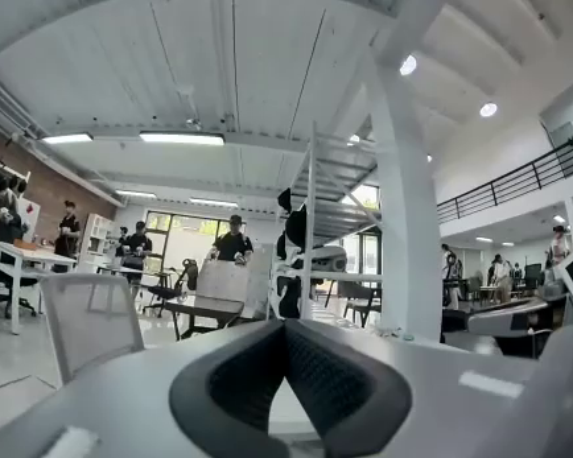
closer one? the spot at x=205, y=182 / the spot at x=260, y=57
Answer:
Between the spot at x=205, y=182 and the spot at x=260, y=57, the one closer to the camera is the spot at x=260, y=57.
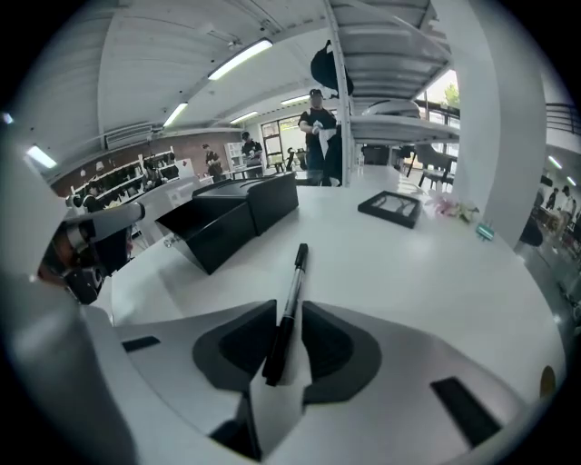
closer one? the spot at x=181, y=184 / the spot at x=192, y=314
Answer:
Between the spot at x=181, y=184 and the spot at x=192, y=314, the one closer to the camera is the spot at x=192, y=314.
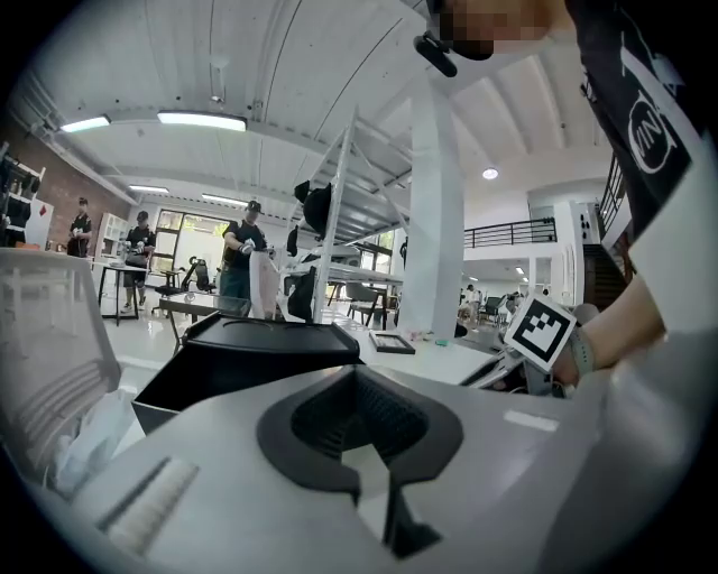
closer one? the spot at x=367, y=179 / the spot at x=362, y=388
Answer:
Between the spot at x=367, y=179 and the spot at x=362, y=388, the one closer to the camera is the spot at x=362, y=388.
